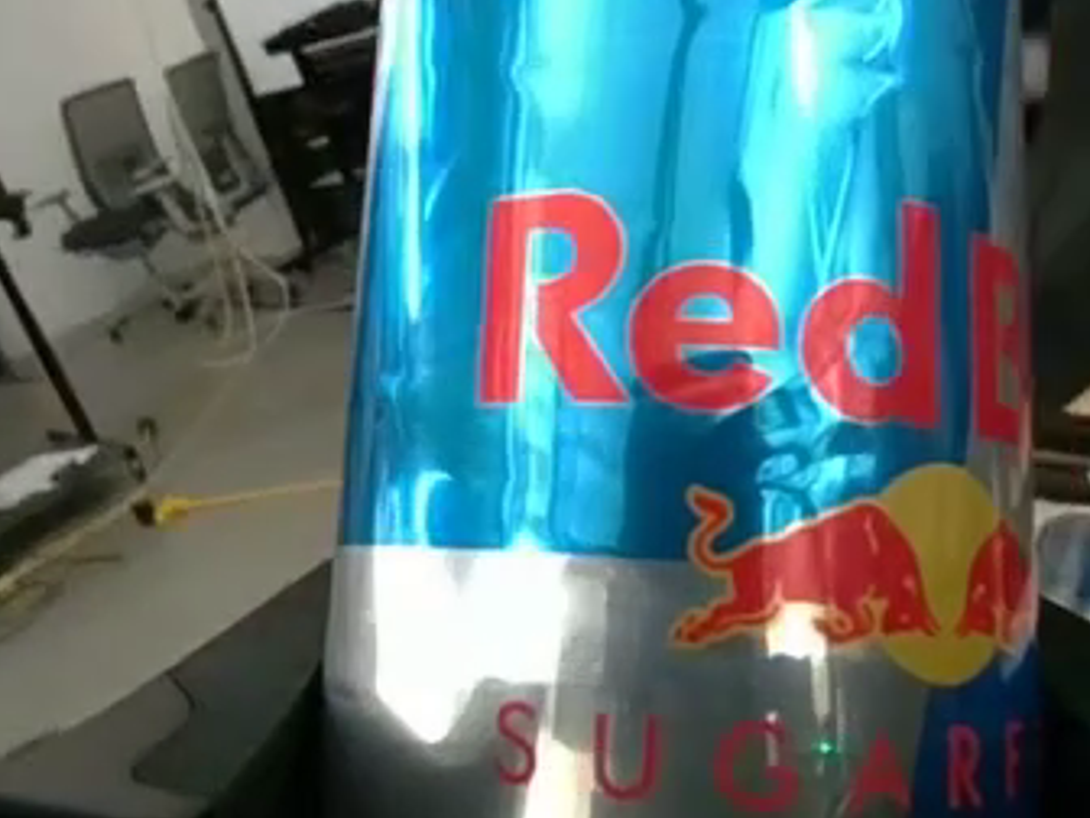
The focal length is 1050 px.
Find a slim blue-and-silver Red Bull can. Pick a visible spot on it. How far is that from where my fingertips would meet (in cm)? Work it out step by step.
Where the fingertips would meet: at (606, 583), depth ~ 11.0 cm
Slim blue-and-silver Red Bull can: at (682, 676), depth ~ 6.3 cm
Ahead = object depth - fingertip depth = 6.3 - 11.0 = -4.7 cm
Right of the fingertips ~ 0.0 cm
Down from the fingertips ~ -0.3 cm
Straight-line distance = sqrt(ahead**2 + right**2 + down**2) = sqrt((-4.7)**2 + 0.0**2 + (-0.3)**2) = 4.7 cm
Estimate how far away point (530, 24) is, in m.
0.071
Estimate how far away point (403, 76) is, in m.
0.077
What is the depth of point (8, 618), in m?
2.648
